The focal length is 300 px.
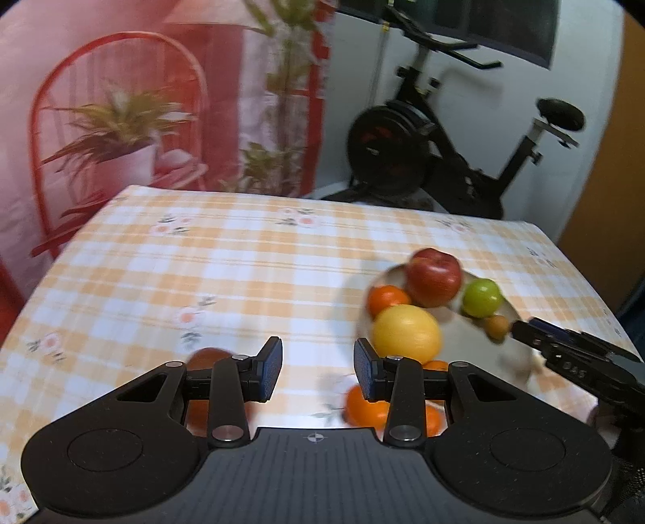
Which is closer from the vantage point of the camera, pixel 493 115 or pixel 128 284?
pixel 128 284

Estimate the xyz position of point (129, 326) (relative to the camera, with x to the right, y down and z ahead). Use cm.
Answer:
(-18.8, 5.4, 25.8)

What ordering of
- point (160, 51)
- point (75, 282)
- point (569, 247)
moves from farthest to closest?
point (569, 247) > point (160, 51) > point (75, 282)

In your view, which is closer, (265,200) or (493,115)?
(265,200)

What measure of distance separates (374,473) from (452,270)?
27.2 cm

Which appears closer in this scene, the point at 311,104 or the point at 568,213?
the point at 311,104

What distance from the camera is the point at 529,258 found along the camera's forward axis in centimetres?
43.5

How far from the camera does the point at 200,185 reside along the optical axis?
695mm

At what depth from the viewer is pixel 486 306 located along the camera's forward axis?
288 mm

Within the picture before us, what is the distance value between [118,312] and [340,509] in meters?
0.313

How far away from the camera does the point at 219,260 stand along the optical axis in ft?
1.150

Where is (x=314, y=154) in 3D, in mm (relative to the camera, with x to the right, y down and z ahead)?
(-3, -426, 1034)

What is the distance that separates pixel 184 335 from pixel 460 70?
1569 millimetres

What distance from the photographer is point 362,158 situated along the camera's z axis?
143.3 centimetres

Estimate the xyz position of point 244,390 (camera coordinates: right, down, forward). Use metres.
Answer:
(-0.025, 0.041, 0.098)

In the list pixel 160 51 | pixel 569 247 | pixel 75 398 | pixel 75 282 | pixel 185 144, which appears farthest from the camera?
pixel 569 247

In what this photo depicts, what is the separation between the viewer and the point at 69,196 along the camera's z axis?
408mm

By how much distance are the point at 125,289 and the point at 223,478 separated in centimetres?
32.1

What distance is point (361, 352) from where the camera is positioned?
0.132 m

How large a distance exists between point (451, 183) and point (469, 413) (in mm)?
1299

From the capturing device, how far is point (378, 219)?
1.534 feet

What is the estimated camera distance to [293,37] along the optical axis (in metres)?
0.657

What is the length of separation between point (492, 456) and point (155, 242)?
41.5 centimetres
